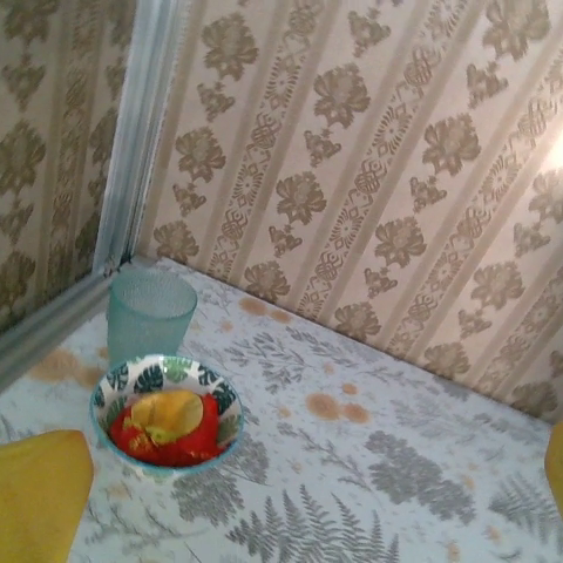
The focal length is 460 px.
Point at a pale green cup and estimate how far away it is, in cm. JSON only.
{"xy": [150, 320], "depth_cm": 39.5}
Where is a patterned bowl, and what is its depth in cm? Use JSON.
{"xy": [217, 400], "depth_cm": 41.6}
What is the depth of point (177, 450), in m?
0.355
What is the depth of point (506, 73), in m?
0.494
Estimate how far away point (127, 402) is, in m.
0.393
